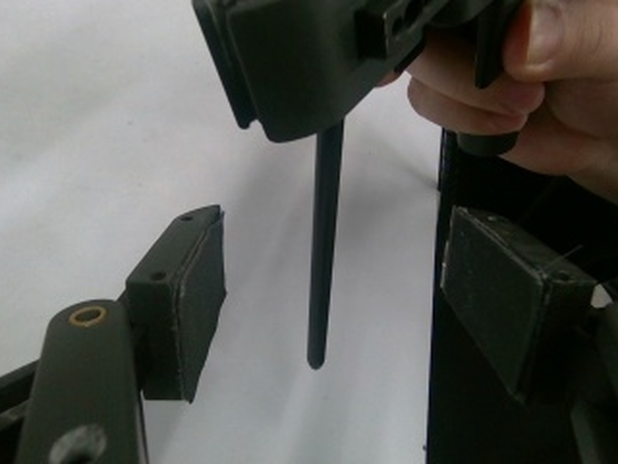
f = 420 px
Prompt: Need depth of the point at (578, 387) from the camera. Answer in millimeters. Digits only.
Response: 73

Prompt: Which one is closer to the lens, the point at (261, 111) or the point at (111, 74), in this image?
Response: point at (261, 111)

Prompt: Checking: how far is the point at (358, 78) from the point at (311, 43), in millimeters? Digits only.
Response: 14

Prompt: Which is the more distant of the point at (186, 435) and the point at (358, 78)?
Response: point at (186, 435)

Prompt: What's the z-distance of the point at (279, 167) from the camera, in millimeters? Digits only.
Response: 229

